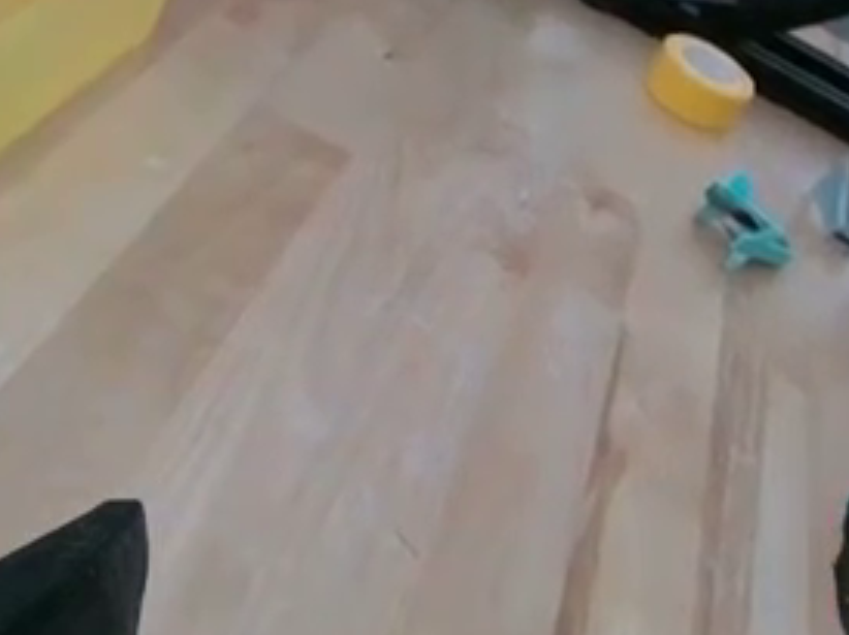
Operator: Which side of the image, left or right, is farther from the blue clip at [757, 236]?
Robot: Left
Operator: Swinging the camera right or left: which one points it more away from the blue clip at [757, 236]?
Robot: Left
